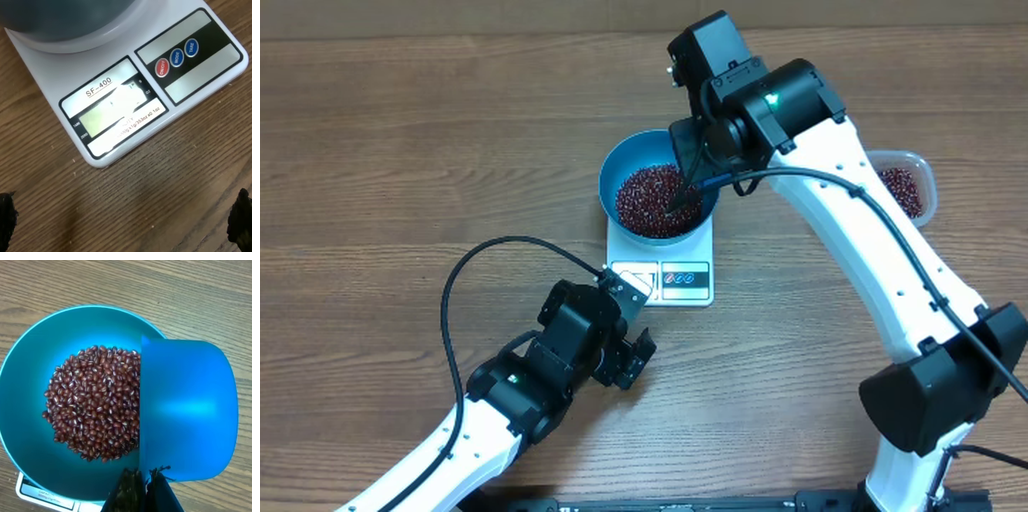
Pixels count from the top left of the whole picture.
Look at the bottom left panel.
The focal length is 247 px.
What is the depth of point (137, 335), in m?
0.235
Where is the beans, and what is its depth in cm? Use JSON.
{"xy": [94, 403], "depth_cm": 24.9}
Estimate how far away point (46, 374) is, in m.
0.256
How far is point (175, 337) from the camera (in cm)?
31.1
